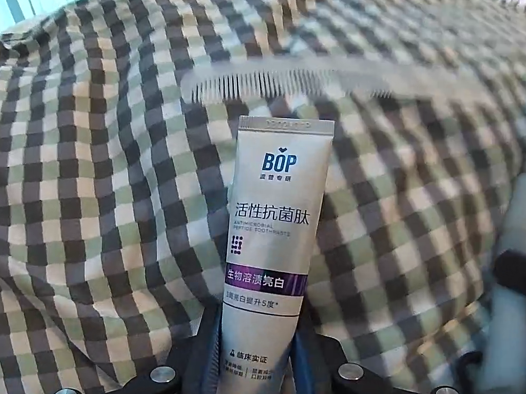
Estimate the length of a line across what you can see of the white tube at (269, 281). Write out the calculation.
Physical size ≈ 2.4 cm
Edges: (225, 276), (305, 285)
Size in the image = √((305 - 225)² + (285 - 276)²) = 81 px
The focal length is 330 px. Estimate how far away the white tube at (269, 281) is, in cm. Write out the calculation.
Depth = focal length × physical size / size in the image = 330 × 2.4 / 81 = 9.8 cm
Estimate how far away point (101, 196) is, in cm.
13.9
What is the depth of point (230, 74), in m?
0.14
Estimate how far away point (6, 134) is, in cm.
13.5
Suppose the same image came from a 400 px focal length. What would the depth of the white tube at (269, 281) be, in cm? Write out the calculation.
Depth = focal length × physical size / size in the image = 400 × 2.4 / 81 = 11.9 cm
